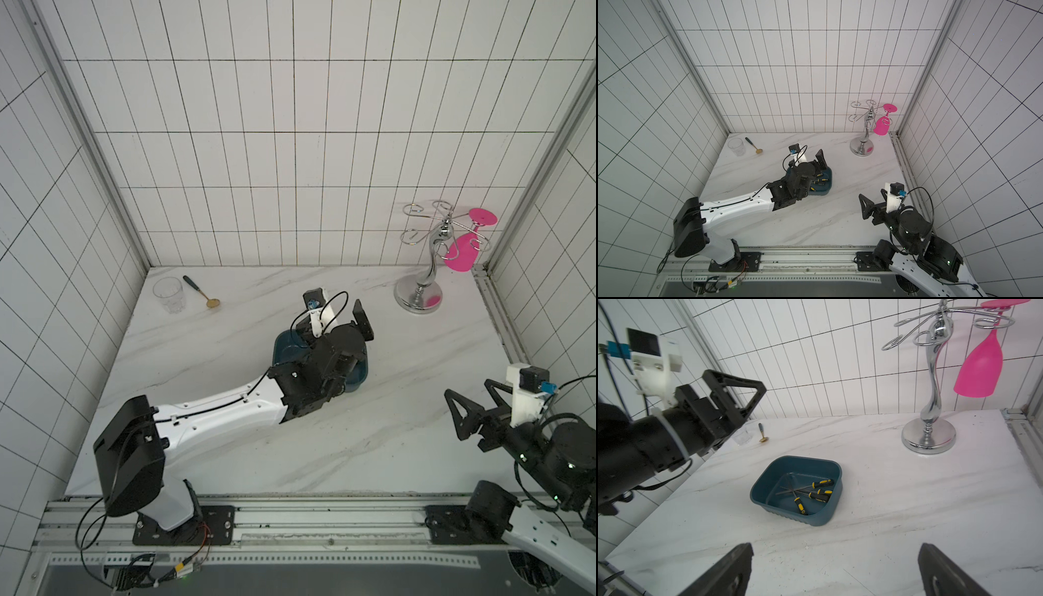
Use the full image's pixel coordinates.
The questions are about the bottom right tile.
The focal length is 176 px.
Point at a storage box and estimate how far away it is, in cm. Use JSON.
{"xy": [765, 474], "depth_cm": 53.0}
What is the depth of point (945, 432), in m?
0.520
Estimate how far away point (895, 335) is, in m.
0.558
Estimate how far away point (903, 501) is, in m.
0.426
